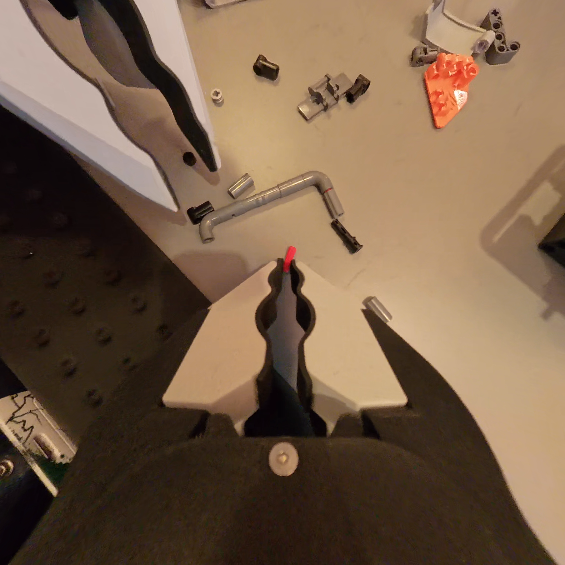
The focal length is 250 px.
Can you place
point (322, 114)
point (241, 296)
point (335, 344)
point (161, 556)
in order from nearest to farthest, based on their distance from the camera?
1. point (161, 556)
2. point (335, 344)
3. point (241, 296)
4. point (322, 114)

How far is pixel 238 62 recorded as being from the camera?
172 millimetres

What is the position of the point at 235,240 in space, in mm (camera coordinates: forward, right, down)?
(160, -30, -26)

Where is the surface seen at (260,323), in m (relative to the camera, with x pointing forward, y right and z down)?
(0.089, -0.008, 0.015)

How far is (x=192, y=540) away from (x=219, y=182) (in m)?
0.165

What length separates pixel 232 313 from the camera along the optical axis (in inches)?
3.63

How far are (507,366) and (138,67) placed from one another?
9.49 inches

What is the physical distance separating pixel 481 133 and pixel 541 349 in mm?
137

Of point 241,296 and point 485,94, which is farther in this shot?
point 485,94

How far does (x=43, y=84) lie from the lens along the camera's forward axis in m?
0.080

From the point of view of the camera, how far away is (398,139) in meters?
0.162

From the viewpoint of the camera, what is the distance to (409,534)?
4.0cm

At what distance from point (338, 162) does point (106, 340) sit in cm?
17.1

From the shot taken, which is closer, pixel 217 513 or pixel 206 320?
pixel 217 513

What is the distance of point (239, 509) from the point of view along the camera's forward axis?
0.043 meters

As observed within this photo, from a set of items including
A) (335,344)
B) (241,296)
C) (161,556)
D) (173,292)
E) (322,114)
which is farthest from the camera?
(322,114)

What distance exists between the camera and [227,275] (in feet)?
0.516

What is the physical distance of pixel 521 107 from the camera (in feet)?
0.524

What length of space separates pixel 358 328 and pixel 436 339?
0.092 metres

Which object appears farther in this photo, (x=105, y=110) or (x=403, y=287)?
(x=403, y=287)

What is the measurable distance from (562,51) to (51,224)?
1.092 feet

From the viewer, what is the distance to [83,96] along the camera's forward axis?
87 mm

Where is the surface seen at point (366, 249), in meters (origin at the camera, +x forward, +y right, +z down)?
(0.155, 0.052, -0.020)
